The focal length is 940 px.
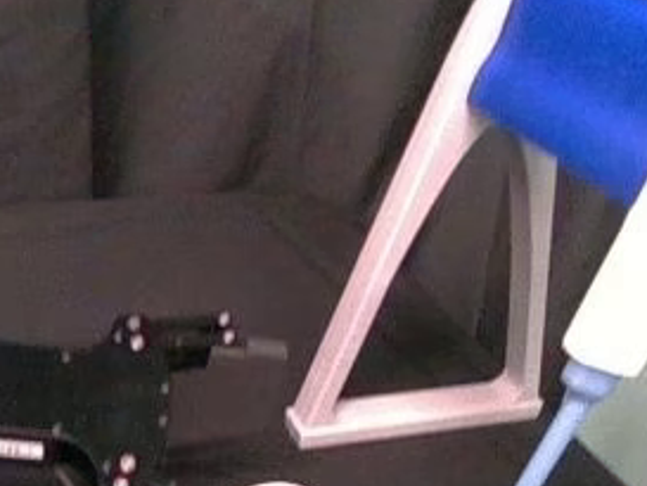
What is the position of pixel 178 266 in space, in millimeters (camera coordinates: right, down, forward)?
(-112, 18, 715)

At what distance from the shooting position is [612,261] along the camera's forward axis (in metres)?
0.341

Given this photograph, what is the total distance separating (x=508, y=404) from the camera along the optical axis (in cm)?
59.3

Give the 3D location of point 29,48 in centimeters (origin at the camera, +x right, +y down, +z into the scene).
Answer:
(-22.5, -14.9, 71.0)

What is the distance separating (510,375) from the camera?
60.1 cm

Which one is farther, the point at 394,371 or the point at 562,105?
the point at 394,371

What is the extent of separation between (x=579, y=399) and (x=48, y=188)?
21.15 inches

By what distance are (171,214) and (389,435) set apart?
0.318 meters

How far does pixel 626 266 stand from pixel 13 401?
23.1 cm

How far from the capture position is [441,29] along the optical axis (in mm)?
808

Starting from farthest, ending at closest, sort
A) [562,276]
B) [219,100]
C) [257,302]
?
[562,276] > [219,100] > [257,302]

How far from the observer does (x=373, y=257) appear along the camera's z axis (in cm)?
50.7

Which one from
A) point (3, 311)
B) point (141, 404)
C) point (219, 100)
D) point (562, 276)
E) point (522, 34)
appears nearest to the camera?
point (141, 404)

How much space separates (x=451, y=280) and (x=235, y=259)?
27.1 centimetres

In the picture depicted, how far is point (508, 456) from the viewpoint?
1.844ft

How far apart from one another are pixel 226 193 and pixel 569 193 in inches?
11.92

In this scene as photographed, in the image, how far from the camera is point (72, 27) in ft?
2.350

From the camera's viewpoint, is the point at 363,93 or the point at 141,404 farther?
the point at 363,93

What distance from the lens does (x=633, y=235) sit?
0.335 meters

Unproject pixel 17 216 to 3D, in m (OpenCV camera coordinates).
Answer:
(-0.250, -0.022, 0.748)

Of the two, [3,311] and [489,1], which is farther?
[3,311]

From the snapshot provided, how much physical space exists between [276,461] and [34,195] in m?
0.366

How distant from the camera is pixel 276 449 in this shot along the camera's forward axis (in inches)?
21.02
